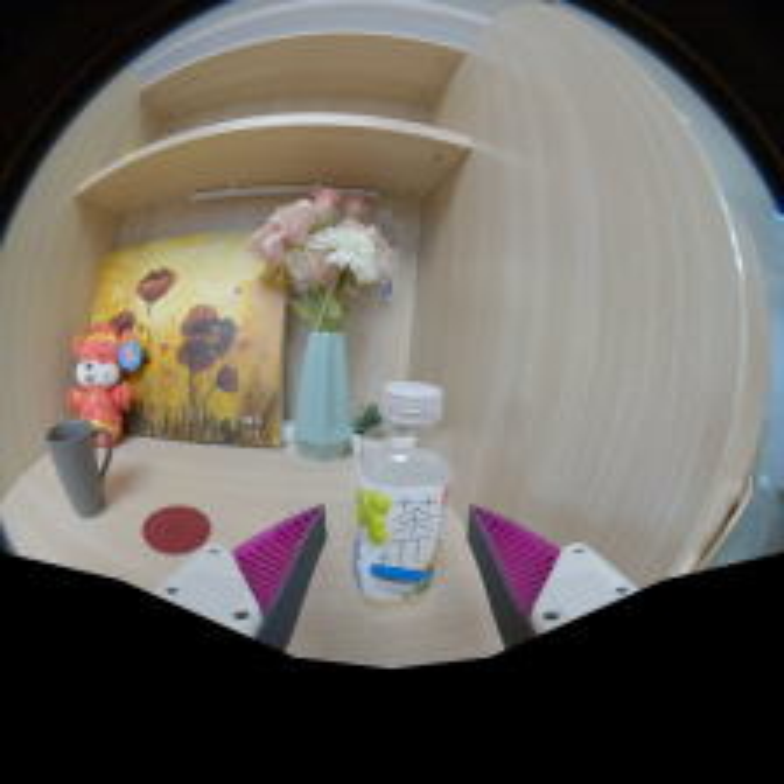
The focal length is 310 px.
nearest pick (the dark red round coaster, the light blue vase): the dark red round coaster
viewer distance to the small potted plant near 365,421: 46cm
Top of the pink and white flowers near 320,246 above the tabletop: 41cm
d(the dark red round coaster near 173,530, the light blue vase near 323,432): 26cm
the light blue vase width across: 7cm
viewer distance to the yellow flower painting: 46cm
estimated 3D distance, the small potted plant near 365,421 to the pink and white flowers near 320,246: 26cm
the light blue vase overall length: 19cm
